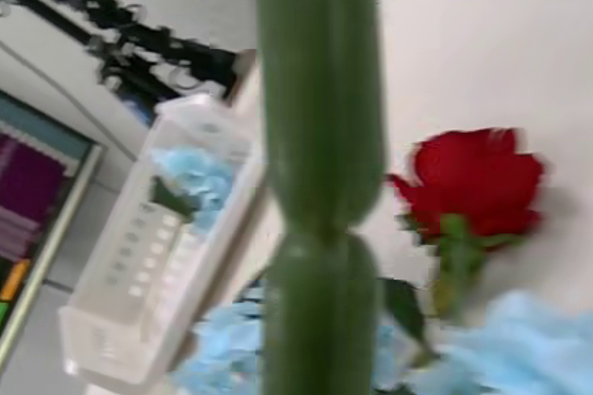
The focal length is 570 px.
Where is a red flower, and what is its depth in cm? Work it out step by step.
Position in the image: (486, 179)
Endpoints: (395, 187), (540, 180)
Size in the image = sqrt((540 - 395)**2 + (187 - 180)**2) = 145 px
True size ~ 8.0 cm
Distance = focal length * true size / size in the image = 570 * 8.0 / 145 = 31.4 cm
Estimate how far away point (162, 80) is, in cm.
122.5
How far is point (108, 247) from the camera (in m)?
0.88
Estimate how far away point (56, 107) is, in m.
2.14
